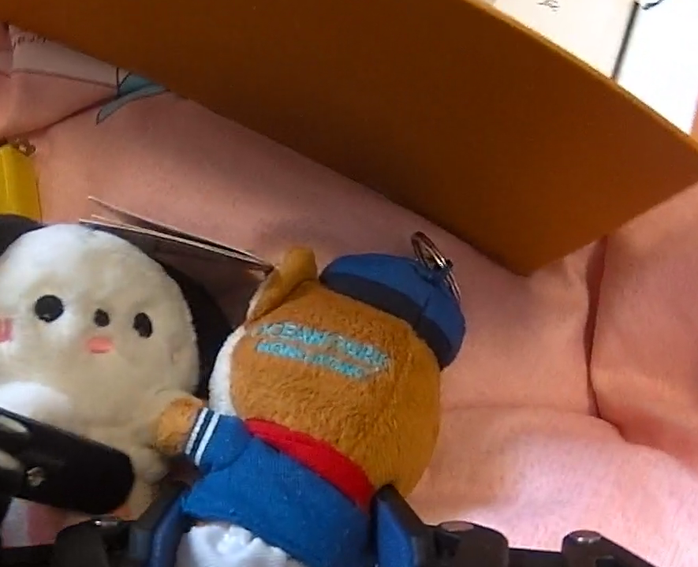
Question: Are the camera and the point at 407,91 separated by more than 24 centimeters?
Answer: No

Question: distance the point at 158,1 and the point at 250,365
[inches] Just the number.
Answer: 4.6

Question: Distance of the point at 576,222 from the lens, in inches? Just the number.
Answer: 6.6

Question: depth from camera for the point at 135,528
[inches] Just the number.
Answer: 3.6

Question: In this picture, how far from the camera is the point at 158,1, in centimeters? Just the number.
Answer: 16.5

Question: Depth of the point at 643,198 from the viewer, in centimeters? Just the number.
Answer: 13.9

